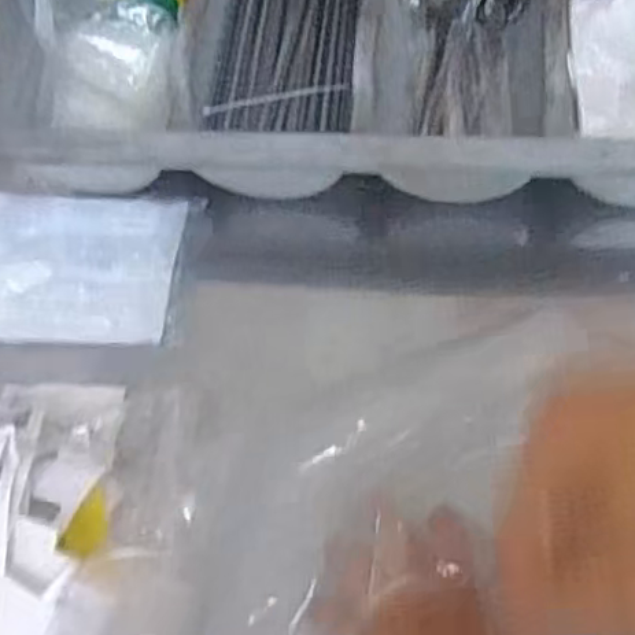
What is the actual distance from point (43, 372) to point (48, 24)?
22.5cm

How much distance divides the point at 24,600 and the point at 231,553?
4.20 inches

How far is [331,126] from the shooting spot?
1.738 ft

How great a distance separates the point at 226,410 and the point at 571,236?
266 millimetres

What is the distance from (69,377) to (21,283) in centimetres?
7.1

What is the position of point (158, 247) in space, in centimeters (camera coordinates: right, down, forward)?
(-9.9, -4.6, 53.5)

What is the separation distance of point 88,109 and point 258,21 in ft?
0.43

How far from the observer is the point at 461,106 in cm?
54.3

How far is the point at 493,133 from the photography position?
1.742 ft

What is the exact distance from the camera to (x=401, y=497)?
1.454 feet

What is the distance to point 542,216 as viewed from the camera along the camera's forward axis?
0.57m

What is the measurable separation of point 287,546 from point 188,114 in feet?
0.91

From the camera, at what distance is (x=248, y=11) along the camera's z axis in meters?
0.57

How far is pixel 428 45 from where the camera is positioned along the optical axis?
56.1cm

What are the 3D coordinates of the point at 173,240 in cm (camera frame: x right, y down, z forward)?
(-9.2, -5.1, 54.7)

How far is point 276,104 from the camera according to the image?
53.7 centimetres

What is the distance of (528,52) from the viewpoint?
53.8 cm

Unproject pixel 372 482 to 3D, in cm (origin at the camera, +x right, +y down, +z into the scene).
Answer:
(3.1, 8.9, 45.5)

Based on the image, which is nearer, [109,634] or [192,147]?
[109,634]
